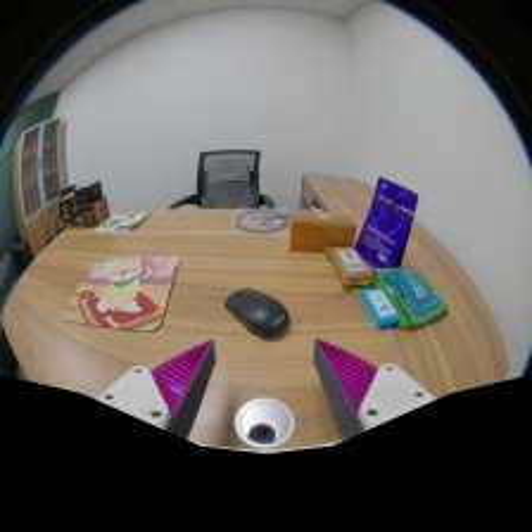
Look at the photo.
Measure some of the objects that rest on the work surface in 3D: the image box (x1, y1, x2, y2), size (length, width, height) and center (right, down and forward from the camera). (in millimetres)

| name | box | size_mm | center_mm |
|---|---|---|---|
| black computer mouse | [226, 287, 290, 340] | [97, 53, 31] | [-13, 72, 305] |

